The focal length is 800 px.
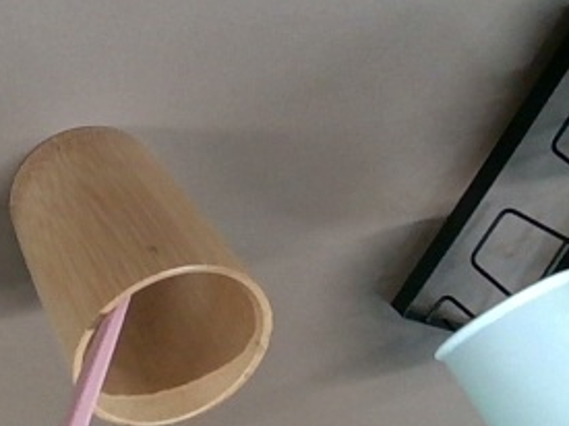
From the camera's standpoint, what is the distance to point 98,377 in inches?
9.34

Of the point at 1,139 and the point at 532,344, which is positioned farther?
the point at 532,344

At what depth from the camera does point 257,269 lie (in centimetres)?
48.3

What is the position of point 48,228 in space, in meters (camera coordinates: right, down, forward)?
(-0.101, 0.007, 0.333)

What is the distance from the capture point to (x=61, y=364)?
0.45m

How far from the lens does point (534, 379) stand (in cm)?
43.2

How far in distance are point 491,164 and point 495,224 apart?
4.4 cm

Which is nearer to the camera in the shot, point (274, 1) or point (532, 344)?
point (274, 1)

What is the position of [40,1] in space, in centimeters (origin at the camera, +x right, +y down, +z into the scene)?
(-10.7, -9.3, 33.9)

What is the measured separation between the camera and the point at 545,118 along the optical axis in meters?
0.52

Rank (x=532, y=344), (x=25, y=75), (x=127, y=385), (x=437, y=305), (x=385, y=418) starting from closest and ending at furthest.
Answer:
(x=127, y=385) → (x=25, y=75) → (x=532, y=344) → (x=437, y=305) → (x=385, y=418)

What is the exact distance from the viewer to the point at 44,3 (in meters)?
0.34

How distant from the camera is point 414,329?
0.58 m

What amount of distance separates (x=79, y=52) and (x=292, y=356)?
264 mm

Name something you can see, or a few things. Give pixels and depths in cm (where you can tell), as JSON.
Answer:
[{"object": "pale pink chopstick", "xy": [92, 393], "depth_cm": 22.8}, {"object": "black wire rack", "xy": [524, 191]}, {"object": "wooden cup", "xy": [137, 274], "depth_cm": 28.6}]

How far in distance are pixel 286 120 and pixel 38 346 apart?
0.18m

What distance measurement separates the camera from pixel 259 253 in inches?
18.76

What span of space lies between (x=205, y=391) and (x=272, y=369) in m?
0.20
